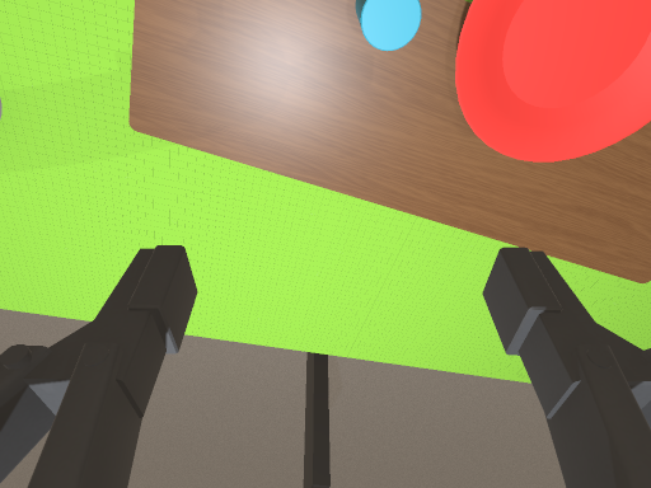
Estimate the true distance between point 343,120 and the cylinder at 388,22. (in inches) 4.4 in.
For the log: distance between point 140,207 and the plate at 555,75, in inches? 16.8 in.
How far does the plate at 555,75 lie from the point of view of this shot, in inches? 13.9 in.
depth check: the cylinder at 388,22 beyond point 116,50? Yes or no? No.
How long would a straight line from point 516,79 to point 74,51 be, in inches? 14.9 in.
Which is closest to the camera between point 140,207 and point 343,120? Point 343,120.
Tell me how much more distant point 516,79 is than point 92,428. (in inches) 11.3 in.
